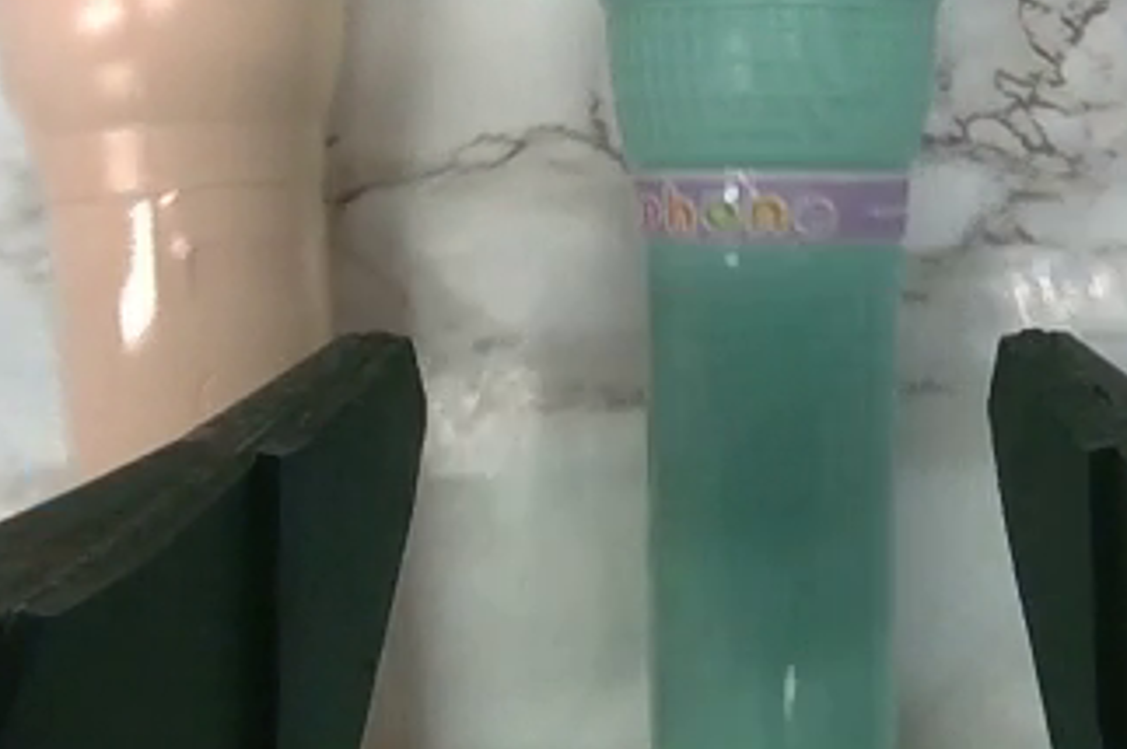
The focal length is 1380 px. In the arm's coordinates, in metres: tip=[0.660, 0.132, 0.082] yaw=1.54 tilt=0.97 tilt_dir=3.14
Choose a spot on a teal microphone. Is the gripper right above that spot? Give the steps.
Teal microphone: at (771, 320)
Going straight down, the gripper lands at: (720, 358)
Error right in the picture: about 0.007 m
Error up in the picture: about 0.004 m
Picture right, in the arm's axes = (cos(yaw), sin(yaw)) = (cos(1.54), sin(1.54)) = (0.031, 1.000)
Picture up, in the arm's axes = (-sin(yaw), cos(yaw)) = (-1.000, 0.031)
Move = error right * picture right + error up * picture up = 0.007 * (0.031, 1.000) + 0.004 * (-1.000, 0.031) = (-0.004, 0.007) m
Goal = tip + move = (0.660, 0.132) + (-0.004, 0.007) = (0.656, 0.139) m
Length of the move = sqrt((-0.004)^2 + 0.007^2) = 0.008 m
Lined up (within 0.02 m)? 0.008 < 0.02, so yes
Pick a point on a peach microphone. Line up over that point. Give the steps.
Peach microphone: at (159, 145)
Going straight down, the gripper lands at: (720, 358)
Error right in the picture: about -0.069 m
Error up in the picture: about 0.027 m
Picture right, in the arm's axes = (cos(yaw), sin(yaw)) = (cos(1.54), sin(1.54)) = (0.031, 1.000)
Picture up, in the arm's axes = (-sin(yaw), cos(yaw)) = (-1.000, 0.031)
Move = error right * picture right + error up * picture up = -0.069 * (0.031, 1.000) + 0.027 * (-1.000, 0.031) = (-0.029, -0.068) m
Goal = tip + move = (0.660, 0.132) + (-0.029, -0.068) = (0.631, 0.064) m
Length of the move = sqrt((-0.029)^2 + (-0.068)^2) = 0.074 m
Lined up to begin with (within 0.02 m)? 0.074 >= 0.02, so no
